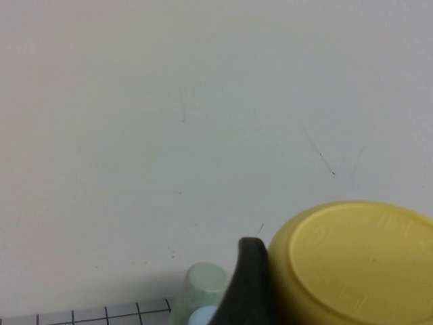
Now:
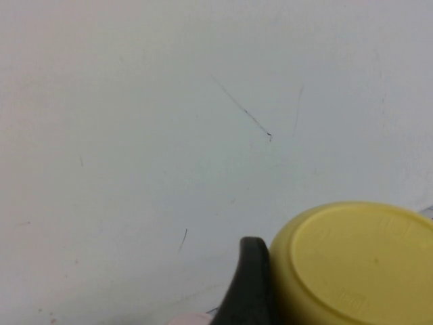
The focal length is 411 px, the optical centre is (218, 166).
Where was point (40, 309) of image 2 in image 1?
[162, 248]
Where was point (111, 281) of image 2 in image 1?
[205, 243]
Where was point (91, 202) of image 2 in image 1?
[207, 189]
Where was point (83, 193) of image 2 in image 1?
[205, 183]
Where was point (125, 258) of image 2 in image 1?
[217, 230]
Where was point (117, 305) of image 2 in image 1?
[205, 260]
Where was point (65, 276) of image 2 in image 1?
[182, 232]
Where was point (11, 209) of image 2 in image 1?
[167, 184]
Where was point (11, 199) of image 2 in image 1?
[168, 178]
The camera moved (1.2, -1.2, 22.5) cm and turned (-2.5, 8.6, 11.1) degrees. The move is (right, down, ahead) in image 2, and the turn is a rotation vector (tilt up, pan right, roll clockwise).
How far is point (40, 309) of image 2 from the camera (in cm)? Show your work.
Match in image 1: (162, 248)
Lens distortion: small
With the camera's turn undone = (162, 248) rotated by (2.5, -8.6, -11.1) degrees = (114, 247)
Disparity in x = 114 - 40 = 74 px
Pixels from centre = 114 - 218 = -104 px
Depth = (focal length · move right - pixels from centre · move ahead) / disparity = (411 · 1.2 - (-104) · 22.5) / 74 = (493.2 - (-2340)) / 74 = 2833.2 / 74 = 38.3 cm
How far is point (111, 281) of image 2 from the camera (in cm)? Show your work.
Match in image 1: (205, 243)
Lens distortion: small
With the camera's turn undone = (205, 243) rotated by (2.5, -8.6, -11.1) degrees = (157, 233)
Disparity in y = 233 - 281 = -48 px
Pixels from centre = 233 - 166 = 67 px
Depth = (focal length · move down - pixels from centre · move ahead) / disparity = (411 · (-1.2) - 67 · 22.5) / (-48) = (-493.2 - 1507.5) / (-48) = -2000.7 / (-48) = 41.7 cm
